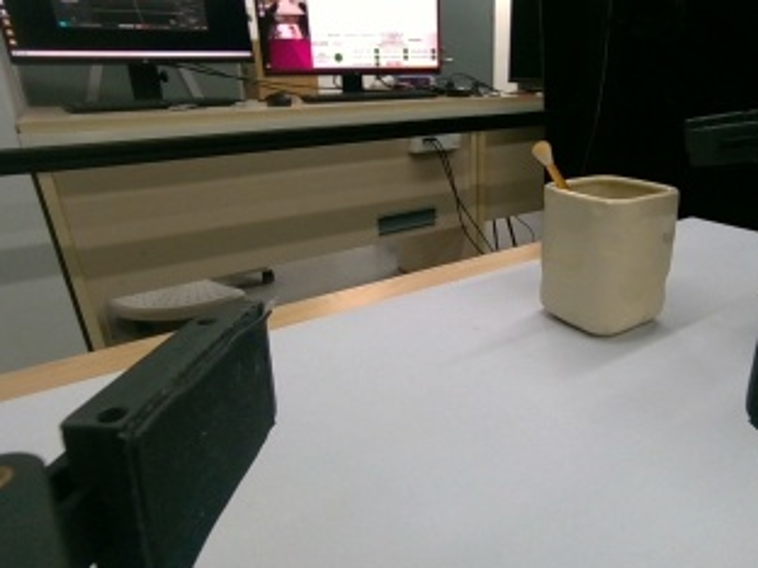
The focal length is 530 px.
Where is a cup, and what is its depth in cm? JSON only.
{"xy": [611, 256], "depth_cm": 37.0}
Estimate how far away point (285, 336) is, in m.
0.420
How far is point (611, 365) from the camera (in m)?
0.368
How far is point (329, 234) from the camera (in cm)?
153.1
